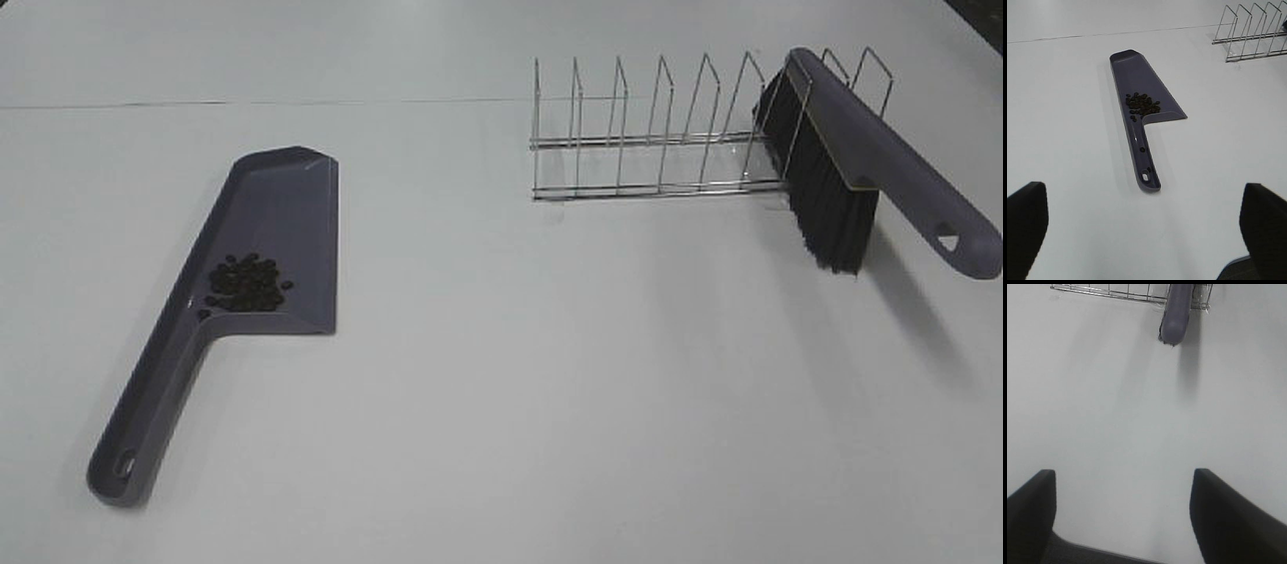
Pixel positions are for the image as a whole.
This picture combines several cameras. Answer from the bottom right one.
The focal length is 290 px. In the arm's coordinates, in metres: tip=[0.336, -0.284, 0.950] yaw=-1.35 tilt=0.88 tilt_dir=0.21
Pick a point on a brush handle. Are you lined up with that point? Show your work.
Brush handle: pixel (1176, 313)
Where the gripper would land, going straight down: (1115, 546)
Offset right in the image ≈ 0.064 m
Offset up in the image ≈ 0.222 m
Image right, in the arm's axes = (cos(yaw), sin(yaw)) = (cos(-1.35), sin(-1.35)) = (0.219, -0.976)
Image up, in the arm's axes = (-sin(yaw), cos(yaw)) = (0.976, 0.219)
Move = offset right × image right + offset up × image up = 0.064 × (0.219, -0.976) + 0.222 × (0.976, 0.219) = (0.231, -0.014) m
New position = tip + move = (0.336, -0.284) + (0.231, -0.014) = (0.567, -0.298) m
Length of the move = √(0.231² + (-0.014)²) = 0.231 m
Lined up (within 0.02 m)? 0.231 ≥ 0.02, so no
